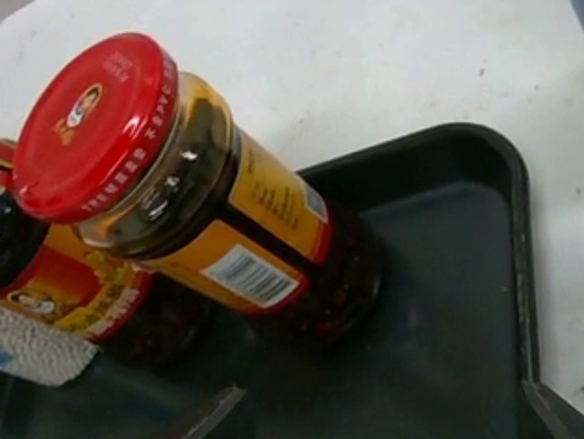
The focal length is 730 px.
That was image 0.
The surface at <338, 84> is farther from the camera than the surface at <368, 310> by 9.1 centimetres.
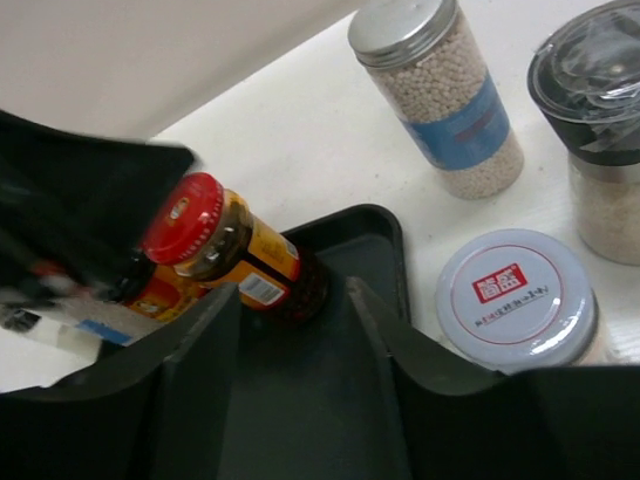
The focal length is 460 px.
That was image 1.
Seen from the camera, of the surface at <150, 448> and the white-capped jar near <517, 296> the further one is the white-capped jar near <517, 296>.
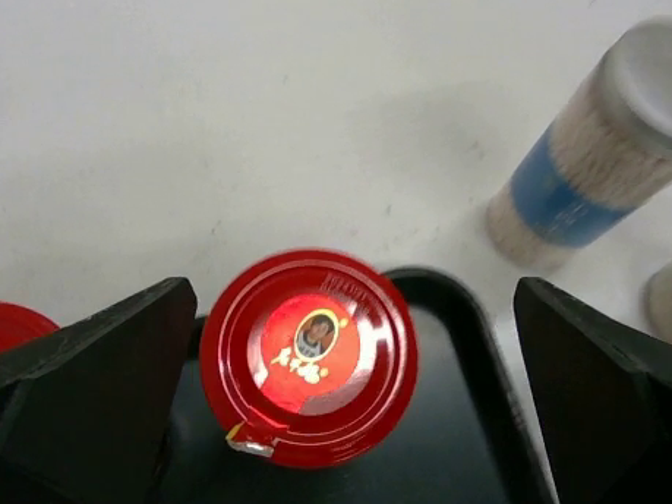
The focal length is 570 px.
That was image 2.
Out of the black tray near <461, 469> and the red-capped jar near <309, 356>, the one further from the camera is the black tray.
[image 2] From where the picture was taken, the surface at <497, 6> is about 41.1 centimetres away.
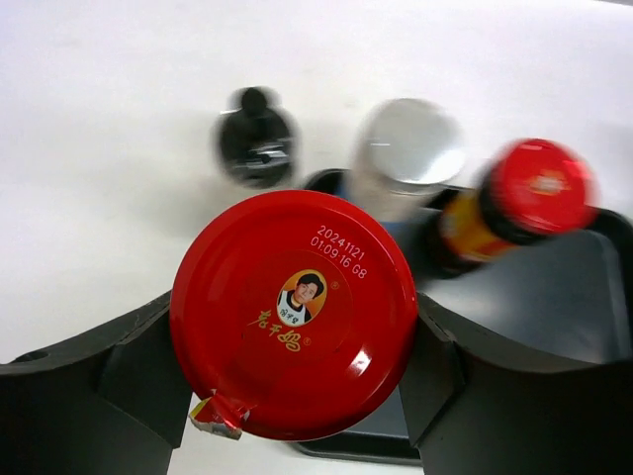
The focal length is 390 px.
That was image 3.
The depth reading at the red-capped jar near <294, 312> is 9.9 centimetres.
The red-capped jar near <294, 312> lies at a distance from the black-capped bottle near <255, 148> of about 17.6 centimetres.
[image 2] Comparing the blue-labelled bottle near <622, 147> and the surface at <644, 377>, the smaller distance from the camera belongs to the surface at <644, 377>.
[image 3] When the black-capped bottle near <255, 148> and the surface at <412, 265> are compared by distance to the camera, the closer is the black-capped bottle near <255, 148>.
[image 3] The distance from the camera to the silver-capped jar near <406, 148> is 22.5 centimetres.
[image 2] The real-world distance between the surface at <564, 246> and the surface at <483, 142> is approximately 10.0 centimetres.
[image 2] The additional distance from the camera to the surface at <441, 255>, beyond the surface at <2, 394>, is 25.7 centimetres.
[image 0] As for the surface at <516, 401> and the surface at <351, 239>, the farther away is the surface at <351, 239>.
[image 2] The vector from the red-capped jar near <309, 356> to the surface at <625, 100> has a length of 15.1 centimetres.
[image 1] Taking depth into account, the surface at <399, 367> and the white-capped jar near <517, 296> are 13.0 centimetres apart.
